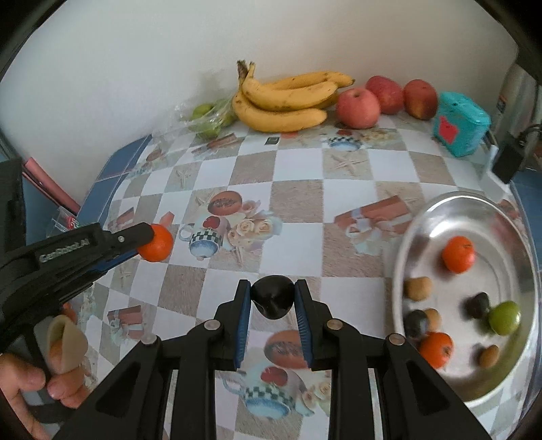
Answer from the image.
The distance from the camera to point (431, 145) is 0.238 m.
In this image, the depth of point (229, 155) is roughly 0.326 m.
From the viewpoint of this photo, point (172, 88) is 0.384 m away.
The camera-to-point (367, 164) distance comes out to 0.249 m.
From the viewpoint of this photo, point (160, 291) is 0.244 m away.
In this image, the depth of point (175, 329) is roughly 0.214 m.
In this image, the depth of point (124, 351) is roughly 0.212 m.
